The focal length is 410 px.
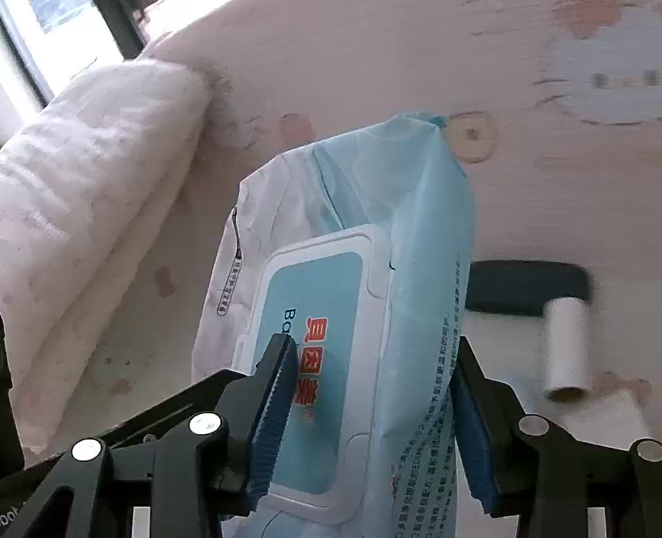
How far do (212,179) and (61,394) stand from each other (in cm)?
47.5

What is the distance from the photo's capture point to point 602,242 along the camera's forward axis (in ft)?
1.288

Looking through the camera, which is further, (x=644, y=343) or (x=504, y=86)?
(x=504, y=86)

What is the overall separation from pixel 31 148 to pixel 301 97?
0.445 m

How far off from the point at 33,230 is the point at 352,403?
52.4 centimetres

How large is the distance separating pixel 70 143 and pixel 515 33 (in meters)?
0.621

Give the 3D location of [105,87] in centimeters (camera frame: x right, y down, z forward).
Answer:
(-39.5, -30.0, 58.2)

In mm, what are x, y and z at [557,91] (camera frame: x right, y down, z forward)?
(236, -185, 357)

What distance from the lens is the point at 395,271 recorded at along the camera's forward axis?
113 mm

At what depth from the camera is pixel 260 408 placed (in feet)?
0.299

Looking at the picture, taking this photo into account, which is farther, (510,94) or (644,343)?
(510,94)

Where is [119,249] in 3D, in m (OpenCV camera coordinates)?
(-0.320, -0.024, 0.565)

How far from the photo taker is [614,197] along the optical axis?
36.9 cm

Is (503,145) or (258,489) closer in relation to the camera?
(258,489)

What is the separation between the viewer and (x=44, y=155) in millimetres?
500

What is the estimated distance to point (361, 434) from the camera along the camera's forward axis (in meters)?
0.102

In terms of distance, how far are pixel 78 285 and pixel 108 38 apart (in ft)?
3.188

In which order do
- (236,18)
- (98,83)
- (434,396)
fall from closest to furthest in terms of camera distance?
(434,396)
(236,18)
(98,83)

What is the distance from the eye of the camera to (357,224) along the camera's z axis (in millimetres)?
132

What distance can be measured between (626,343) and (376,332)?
0.369m

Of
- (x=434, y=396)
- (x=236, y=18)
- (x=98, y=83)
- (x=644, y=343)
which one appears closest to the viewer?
(x=434, y=396)

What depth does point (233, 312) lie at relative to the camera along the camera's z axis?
163 mm

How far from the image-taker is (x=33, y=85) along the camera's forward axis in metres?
1.286
